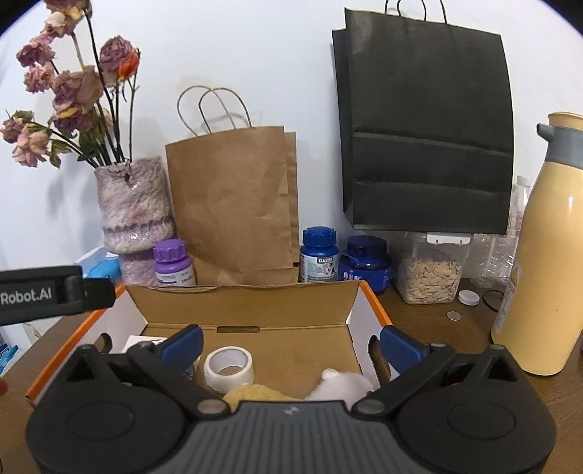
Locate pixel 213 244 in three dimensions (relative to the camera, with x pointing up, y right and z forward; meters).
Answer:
(0.029, -0.124, 0.415)

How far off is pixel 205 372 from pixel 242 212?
0.23m

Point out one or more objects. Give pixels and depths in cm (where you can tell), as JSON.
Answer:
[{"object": "brown paper bag", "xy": [231, 204], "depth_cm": 38.6}, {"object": "purple-capped bottle", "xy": [173, 264], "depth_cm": 38.3}, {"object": "tall yellow flask", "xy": [543, 262]}, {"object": "tape", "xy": [229, 368]}, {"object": "wooden table", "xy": [430, 313], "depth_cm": 37.1}]

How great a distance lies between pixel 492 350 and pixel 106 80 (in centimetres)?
43.9

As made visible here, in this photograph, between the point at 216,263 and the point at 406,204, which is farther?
the point at 216,263

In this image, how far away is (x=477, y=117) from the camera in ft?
0.88

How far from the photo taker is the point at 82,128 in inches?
10.06

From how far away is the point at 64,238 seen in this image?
0.52 metres

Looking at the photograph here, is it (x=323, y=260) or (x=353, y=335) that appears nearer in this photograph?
(x=353, y=335)

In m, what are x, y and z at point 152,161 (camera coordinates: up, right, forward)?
(0.160, -0.221, 0.365)

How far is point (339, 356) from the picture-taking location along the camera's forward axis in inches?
11.88

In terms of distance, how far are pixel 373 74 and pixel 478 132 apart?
16.5 cm

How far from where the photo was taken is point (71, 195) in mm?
477

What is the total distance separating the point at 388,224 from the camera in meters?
0.34

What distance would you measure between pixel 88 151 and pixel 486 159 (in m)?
0.61

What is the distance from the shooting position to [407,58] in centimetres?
26.2

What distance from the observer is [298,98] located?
1.269 ft
